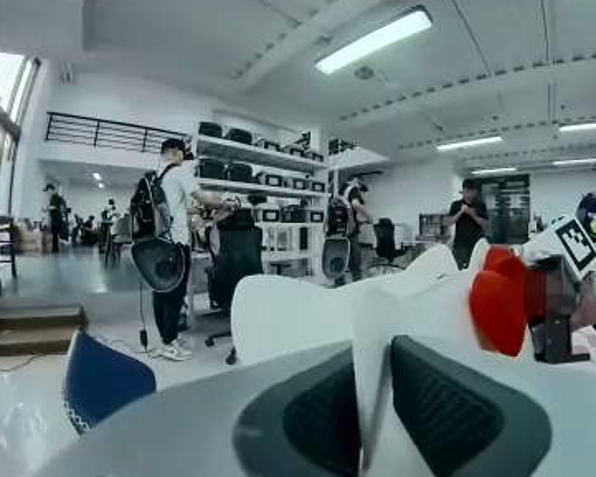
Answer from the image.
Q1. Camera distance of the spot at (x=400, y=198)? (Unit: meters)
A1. 5.280 m.

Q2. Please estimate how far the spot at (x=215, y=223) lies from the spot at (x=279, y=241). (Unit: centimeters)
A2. 354.8 cm.

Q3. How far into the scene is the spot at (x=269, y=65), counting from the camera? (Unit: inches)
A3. 100.0 in.

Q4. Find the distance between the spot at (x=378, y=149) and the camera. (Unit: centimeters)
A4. 482.7 cm.

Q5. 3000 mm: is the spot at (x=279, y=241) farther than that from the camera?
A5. Yep.

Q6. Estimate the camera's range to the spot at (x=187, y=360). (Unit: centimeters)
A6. 191.9 cm.

